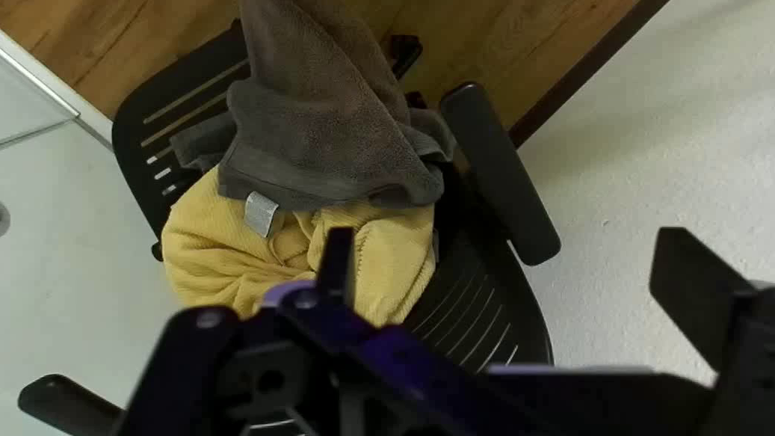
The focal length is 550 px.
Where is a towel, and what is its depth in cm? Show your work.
Location: (227, 263)
Endpoints: (162, 231), (430, 277)
Span in pixels = √((430 - 162)² + (277 - 231)²) = 272 px
Physical span ≈ 37.0 cm
Distance from the camera = focal length × physical span / span in pixels = 550 × 37.0 / 272 = 74.8 cm
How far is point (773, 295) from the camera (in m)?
0.117
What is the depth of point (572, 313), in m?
0.755
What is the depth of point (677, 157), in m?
0.816
